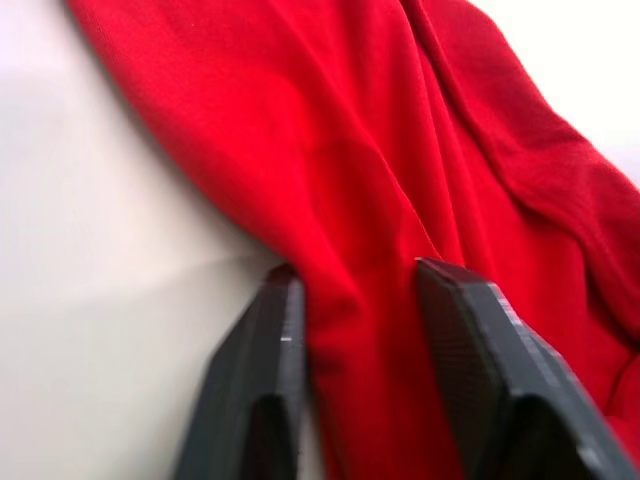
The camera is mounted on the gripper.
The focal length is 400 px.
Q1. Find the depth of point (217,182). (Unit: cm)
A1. Close to 9.0 centimeters.

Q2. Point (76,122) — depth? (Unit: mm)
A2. Estimated at 100 millimeters.

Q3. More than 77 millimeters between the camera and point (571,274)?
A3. Yes

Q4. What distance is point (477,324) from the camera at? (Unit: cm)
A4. Point (477,324) sits about 6.5 centimeters away.

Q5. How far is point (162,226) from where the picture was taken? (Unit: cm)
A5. It's roughly 9.7 centimeters from the lens.

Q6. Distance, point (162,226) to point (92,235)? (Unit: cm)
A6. Roughly 1.6 centimeters in a straight line.

